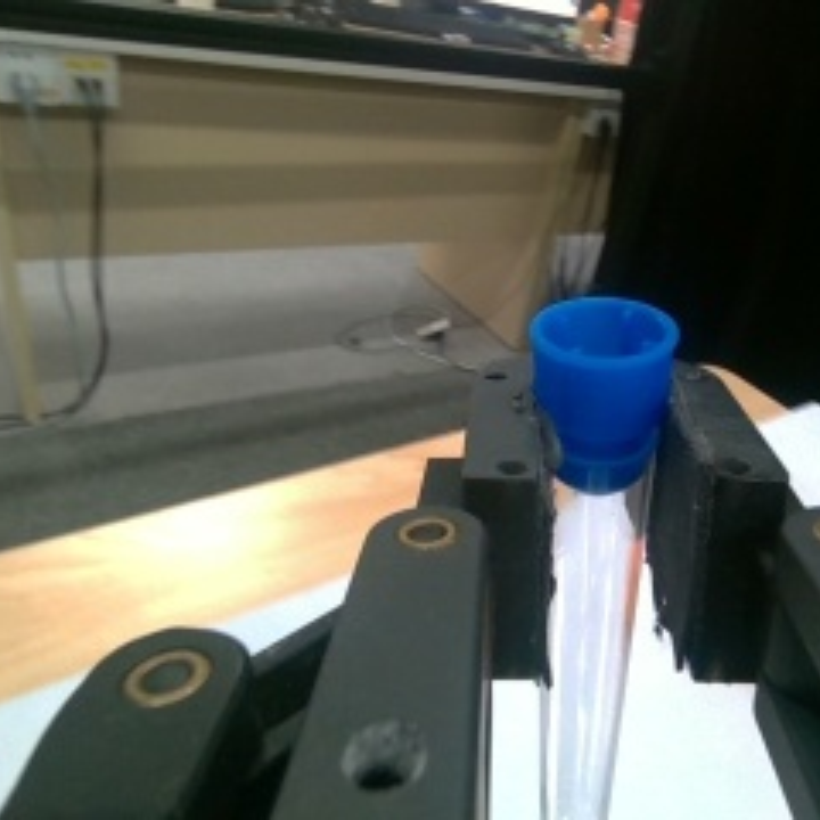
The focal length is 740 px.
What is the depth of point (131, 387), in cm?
156.6
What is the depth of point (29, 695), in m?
0.281
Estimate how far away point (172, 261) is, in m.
2.103
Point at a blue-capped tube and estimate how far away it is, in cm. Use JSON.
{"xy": [579, 380], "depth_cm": 9.2}
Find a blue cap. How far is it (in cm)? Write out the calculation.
Location: (623, 387)
Edges: (604, 298), (604, 490)
Span in the image = 490 − 298 = 192 px
True span ≈ 2.6 cm
Distance = focal length × true span ÷ span in the image = 740 × 2.6 ÷ 192 = 10.0 cm
